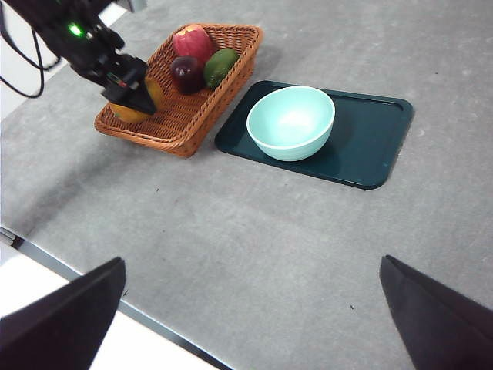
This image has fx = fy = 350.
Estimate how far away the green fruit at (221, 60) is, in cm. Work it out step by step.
Real size ≈ 7.3 cm
Edge pixels: (206, 83), (231, 48)
Size in the image = √((231 - 206)² + (83 - 48)²) = 43 px
Depth = focal length × real size / size in the image = 350 × 7.3 / 43 = 59.4 cm
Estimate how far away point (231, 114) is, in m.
0.59
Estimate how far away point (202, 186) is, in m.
0.51
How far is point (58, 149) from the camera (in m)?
0.65
